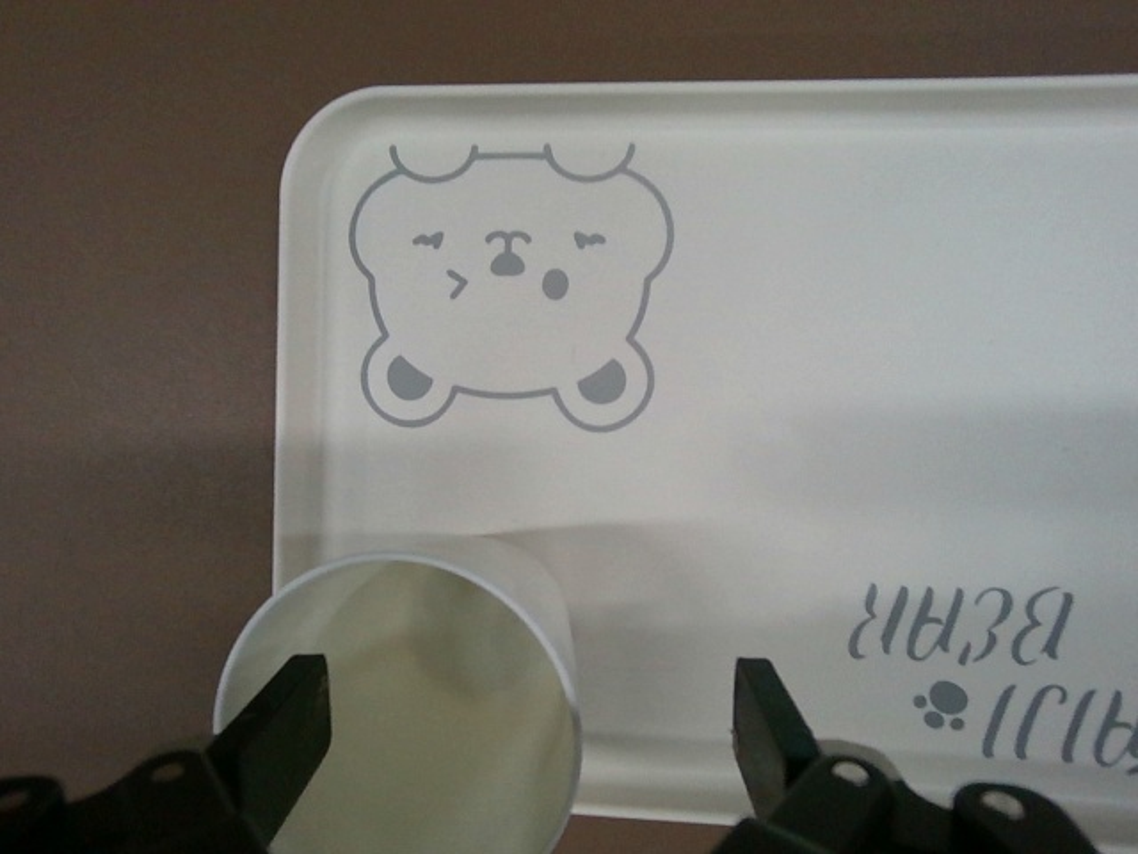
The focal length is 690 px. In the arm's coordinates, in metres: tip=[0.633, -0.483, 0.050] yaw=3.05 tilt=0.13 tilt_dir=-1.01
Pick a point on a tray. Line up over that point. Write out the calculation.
Tray: at (854, 356)
Going straight down, the gripper lands at: (556, 633)
Offset right in the picture: about 0.094 m
Offset up in the picture: about 0.085 m
Picture right, in the arm's axes = (cos(yaw), sin(yaw)) = (cos(3.05), sin(3.05)) = (-0.996, 0.091)
Picture up, in the arm's axes = (-sin(yaw), cos(yaw)) = (-0.091, -0.996)
Move = offset right * picture right + offset up * picture up = 0.094 * (-0.996, 0.091) + 0.085 * (-0.091, -0.996) = (-0.101, -0.076) m
Goal = tip + move = (0.633, -0.483) + (-0.101, -0.076) = (0.532, -0.559) m
Length of the move = sqrt((-0.101)^2 + (-0.076)^2) = 0.126 m
Lined up to begin with (within 0.02 m)? 0.126 >= 0.02, so no
